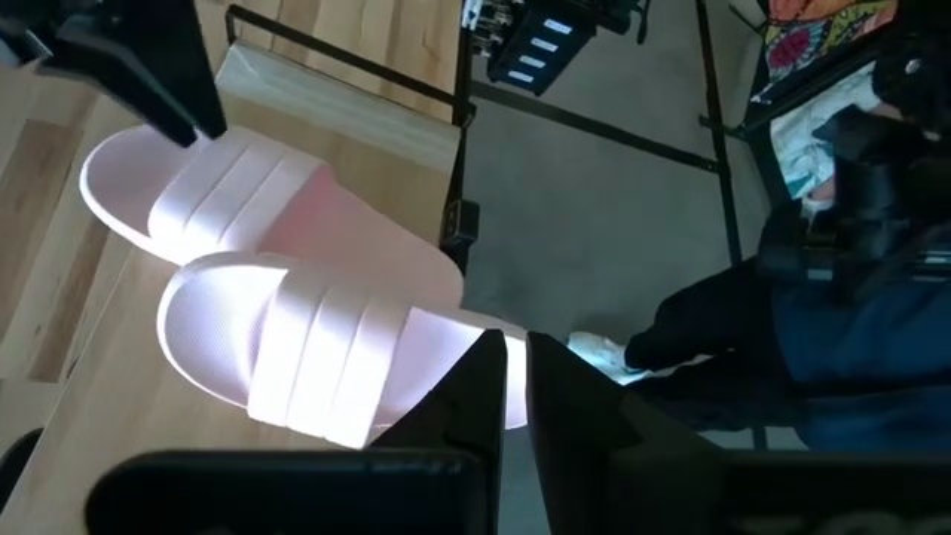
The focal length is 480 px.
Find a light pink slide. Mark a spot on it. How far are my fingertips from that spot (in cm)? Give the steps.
Where the fingertips would meet: pixel (523, 355), depth ~ 11.0 cm
Light pink slide: pixel (299, 342), depth ~ 26.0 cm
Forward = object depth - fingertip depth = 26.0 - 11.0 = 15.0 cm
Right of the fingertips ~ -10.7 cm
Down from the fingertips ~ 1.9 cm
Straight-line distance = sqrt(forward**2 + right**2 + down**2) = sqrt(15.0**2 + (-10.7)**2 + 1.9**2) = 18.5 cm
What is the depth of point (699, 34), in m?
2.365
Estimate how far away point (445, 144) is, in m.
0.420
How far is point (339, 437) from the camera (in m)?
0.279
